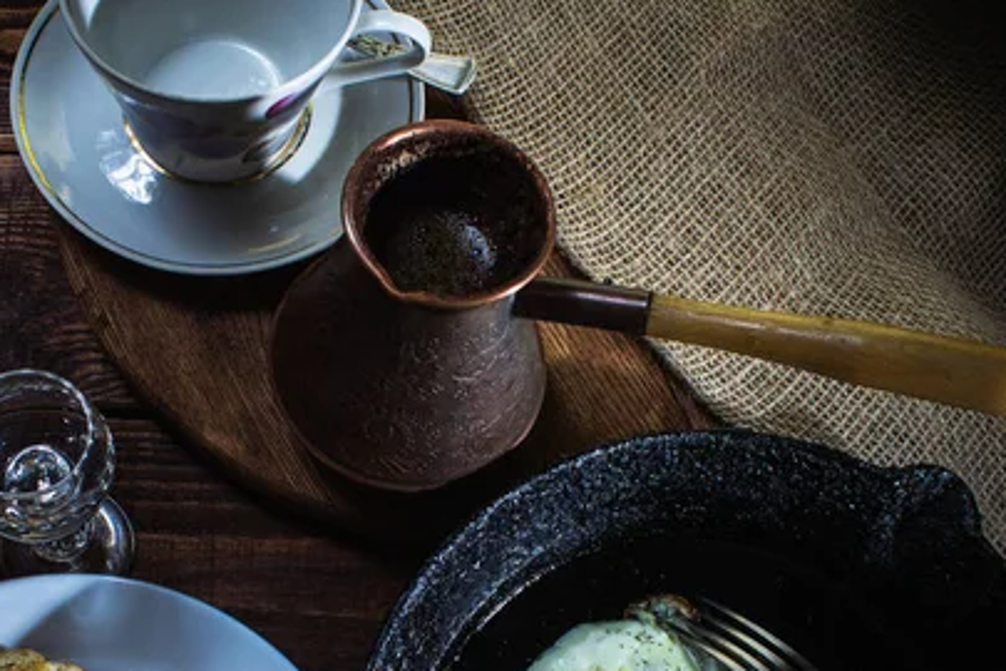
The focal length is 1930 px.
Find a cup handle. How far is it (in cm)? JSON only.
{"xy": [386, 60], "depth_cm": 67.0}
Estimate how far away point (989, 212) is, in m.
0.725
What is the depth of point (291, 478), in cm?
68.3
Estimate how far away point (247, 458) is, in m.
0.684
